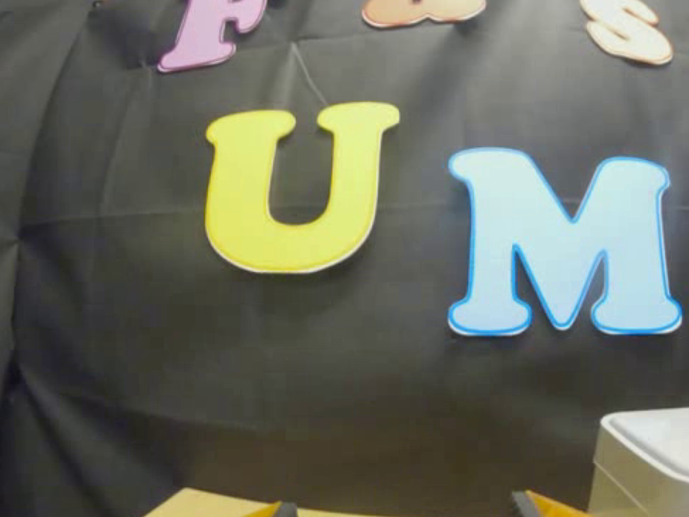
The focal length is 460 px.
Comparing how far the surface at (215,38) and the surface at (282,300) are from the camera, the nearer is the surface at (282,300).
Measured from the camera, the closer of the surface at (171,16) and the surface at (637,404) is the surface at (637,404).
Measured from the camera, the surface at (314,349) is 763 millimetres away.
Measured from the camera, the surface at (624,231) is 684 millimetres away.
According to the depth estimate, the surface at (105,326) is 851 millimetres from the camera.
